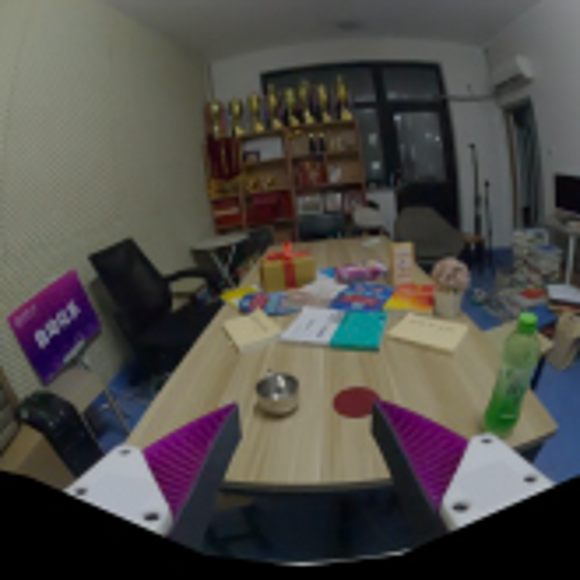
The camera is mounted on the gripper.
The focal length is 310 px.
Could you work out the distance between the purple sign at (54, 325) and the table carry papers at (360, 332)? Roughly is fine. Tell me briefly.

5 ft

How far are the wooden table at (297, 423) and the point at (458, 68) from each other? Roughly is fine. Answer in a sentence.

That's roughly 14 ft.

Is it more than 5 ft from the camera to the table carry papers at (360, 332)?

Nope

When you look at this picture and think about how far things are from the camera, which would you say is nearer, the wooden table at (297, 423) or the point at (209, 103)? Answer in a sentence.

The nearer one is the wooden table at (297, 423).

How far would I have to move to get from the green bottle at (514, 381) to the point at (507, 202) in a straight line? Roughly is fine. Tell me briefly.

Around 13 ft, point to point.

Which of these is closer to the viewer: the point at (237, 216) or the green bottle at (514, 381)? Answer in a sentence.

The green bottle at (514, 381) is nearer.

